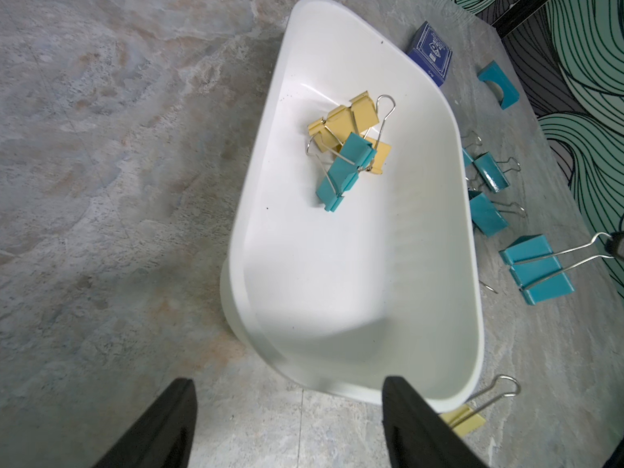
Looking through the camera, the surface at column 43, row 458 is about 101 mm away.
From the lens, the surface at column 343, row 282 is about 210 mm away.
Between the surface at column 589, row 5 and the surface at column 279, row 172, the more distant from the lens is the surface at column 589, row 5.
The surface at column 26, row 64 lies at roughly 139 mm from the camera.
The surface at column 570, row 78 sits 612 mm from the camera.
